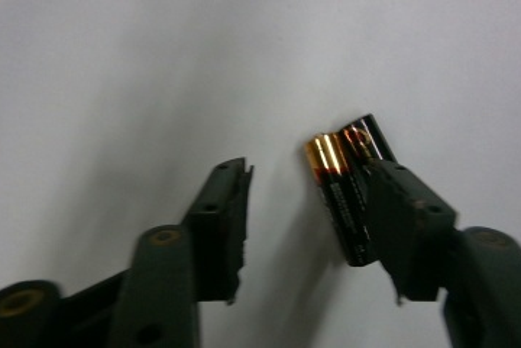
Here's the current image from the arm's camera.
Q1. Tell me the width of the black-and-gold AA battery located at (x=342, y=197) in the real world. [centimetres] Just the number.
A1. 1.2

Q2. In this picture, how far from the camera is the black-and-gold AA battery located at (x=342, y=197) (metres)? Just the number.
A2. 0.112

